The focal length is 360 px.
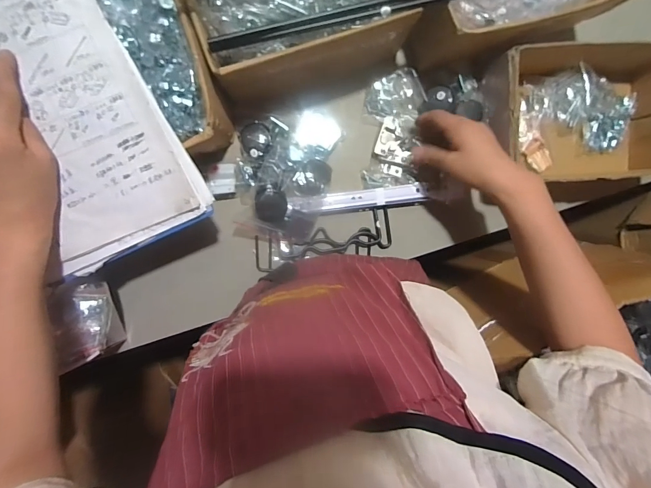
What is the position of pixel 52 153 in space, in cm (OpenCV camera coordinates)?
(-28.3, -9.4, 37.4)

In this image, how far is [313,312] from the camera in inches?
12.39

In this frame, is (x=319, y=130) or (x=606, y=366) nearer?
(x=606, y=366)

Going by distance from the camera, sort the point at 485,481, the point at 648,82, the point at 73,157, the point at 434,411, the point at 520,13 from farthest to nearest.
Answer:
the point at 648,82 → the point at 520,13 → the point at 73,157 → the point at 434,411 → the point at 485,481

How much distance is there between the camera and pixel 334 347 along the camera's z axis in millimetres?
272

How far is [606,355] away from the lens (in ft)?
1.172

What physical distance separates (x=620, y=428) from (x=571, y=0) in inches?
20.00

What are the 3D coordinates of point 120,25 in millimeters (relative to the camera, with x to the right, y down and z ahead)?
(-205, -219, 362)

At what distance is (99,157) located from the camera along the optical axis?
0.381 metres

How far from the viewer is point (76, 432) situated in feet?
2.314

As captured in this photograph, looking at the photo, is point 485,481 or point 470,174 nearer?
point 485,481

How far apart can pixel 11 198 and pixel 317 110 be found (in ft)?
1.197

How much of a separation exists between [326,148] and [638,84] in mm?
478

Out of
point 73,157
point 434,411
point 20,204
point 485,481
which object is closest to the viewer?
point 485,481

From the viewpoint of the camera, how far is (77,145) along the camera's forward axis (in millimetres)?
375

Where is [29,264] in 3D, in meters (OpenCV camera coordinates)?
(-0.288, 0.020, 0.351)

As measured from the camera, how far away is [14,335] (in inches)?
12.88

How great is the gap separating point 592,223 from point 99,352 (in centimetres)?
91.2

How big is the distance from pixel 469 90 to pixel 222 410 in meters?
0.514

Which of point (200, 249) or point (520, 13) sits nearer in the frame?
point (520, 13)

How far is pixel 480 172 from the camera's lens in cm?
41.5

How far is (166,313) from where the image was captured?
579 mm

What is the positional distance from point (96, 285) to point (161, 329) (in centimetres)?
13.7
